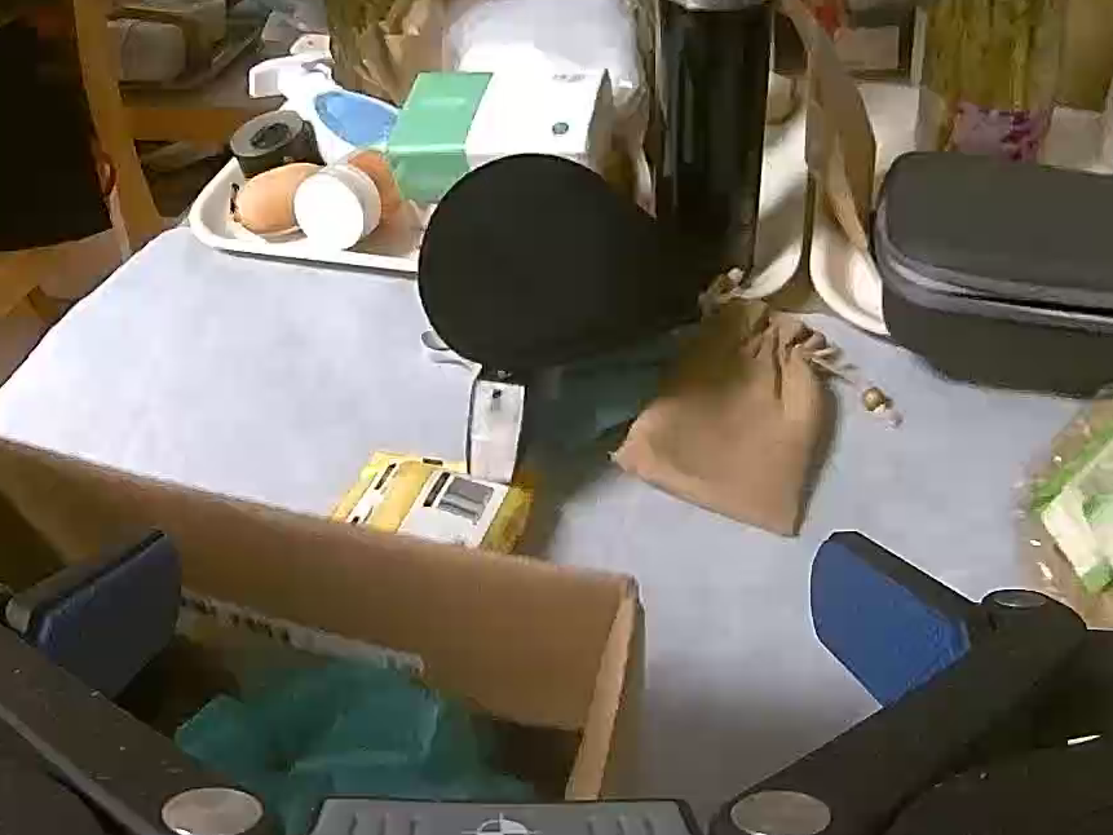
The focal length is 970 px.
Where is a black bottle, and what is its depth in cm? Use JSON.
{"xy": [709, 80], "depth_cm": 50.5}
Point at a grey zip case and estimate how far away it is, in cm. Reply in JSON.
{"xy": [1045, 268], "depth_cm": 45.2}
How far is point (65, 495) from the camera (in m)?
0.312
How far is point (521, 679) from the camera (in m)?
0.286
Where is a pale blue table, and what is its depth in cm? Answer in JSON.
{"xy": [243, 365], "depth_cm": 57.6}
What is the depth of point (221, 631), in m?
0.321
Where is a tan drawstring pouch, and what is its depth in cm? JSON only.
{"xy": [741, 423], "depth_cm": 48.4}
